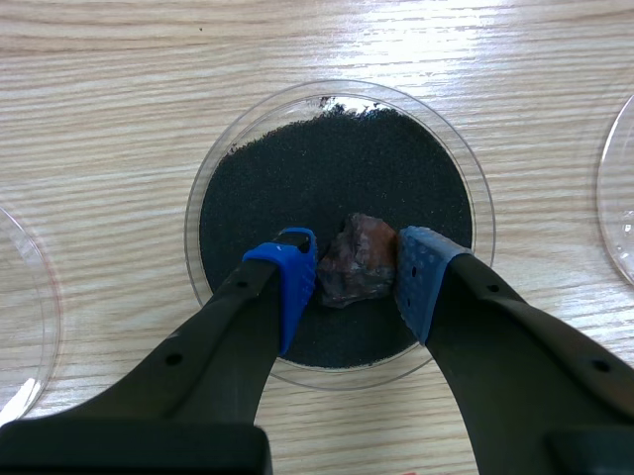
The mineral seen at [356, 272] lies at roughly 0.135 meters from the camera.
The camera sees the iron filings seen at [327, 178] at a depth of 0.122 meters.
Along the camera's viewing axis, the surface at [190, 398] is 0.068 meters out.
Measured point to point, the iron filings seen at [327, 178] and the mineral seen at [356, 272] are 0.035 meters apart.
